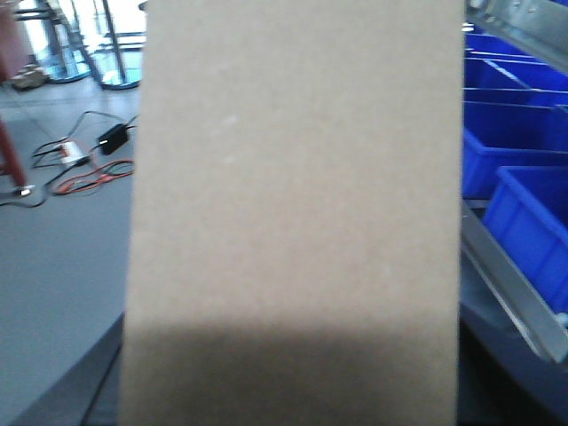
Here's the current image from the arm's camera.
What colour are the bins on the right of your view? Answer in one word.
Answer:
Blue
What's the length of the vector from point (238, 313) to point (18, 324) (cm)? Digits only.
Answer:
155.0
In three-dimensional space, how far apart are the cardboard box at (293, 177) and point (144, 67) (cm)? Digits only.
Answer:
3.2
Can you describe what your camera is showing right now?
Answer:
A plain tan object, which looks like a cardboard box, fills the middle of the view close to the camera, with blue bins on the right and cables on a grey floor to the left.
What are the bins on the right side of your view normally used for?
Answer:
They are normally used for holding and sorting items.
